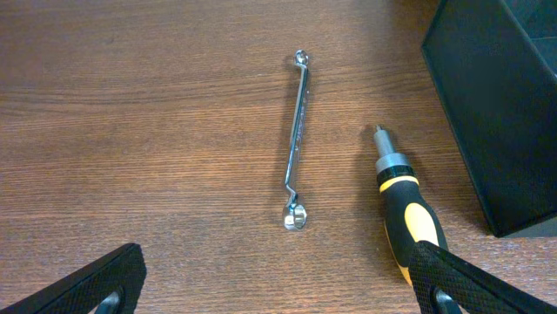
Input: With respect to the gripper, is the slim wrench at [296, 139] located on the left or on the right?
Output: My answer: right.
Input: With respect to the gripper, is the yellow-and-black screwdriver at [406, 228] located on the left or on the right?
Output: My answer: right.
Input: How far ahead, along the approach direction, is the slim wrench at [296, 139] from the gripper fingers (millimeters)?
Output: The slim wrench at [296, 139]: 135 millimeters.
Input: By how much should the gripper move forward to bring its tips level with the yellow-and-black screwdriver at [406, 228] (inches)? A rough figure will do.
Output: About 2 inches along the axis.
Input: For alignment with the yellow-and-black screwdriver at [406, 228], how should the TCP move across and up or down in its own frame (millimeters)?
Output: Go 73 millimeters to the right and 34 millimeters down.
